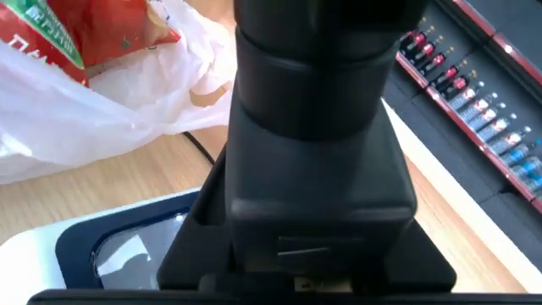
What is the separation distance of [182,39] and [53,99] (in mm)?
206

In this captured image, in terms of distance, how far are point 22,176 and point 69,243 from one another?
67 millimetres

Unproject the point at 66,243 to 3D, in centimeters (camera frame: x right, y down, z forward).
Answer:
(-7.7, 3.5, 10.3)

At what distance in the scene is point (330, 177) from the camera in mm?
60

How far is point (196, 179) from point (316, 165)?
0.707 feet

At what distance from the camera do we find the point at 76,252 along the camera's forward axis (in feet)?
0.340

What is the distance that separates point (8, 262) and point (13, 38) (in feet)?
0.345

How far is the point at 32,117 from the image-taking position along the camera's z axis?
0.117 m

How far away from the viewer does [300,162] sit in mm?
62

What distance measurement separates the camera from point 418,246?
75mm

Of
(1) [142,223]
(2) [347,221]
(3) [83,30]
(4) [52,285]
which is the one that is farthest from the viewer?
(3) [83,30]

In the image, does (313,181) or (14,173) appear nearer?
(313,181)

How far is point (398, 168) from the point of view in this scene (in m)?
0.062

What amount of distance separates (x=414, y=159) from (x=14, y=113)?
0.262 meters

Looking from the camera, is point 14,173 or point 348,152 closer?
point 348,152

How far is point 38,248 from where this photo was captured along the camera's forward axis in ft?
0.316

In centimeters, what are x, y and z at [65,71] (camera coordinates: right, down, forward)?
(-11.4, -4.3, 15.2)

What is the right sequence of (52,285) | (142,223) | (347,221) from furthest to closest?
(142,223)
(52,285)
(347,221)

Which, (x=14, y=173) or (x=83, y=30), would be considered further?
(x=83, y=30)

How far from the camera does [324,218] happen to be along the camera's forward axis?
5.6 cm

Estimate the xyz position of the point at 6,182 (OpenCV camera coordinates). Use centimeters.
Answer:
(-13.7, 1.7, 14.1)

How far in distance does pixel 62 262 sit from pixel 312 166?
0.328ft

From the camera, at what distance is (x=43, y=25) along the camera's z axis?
139mm
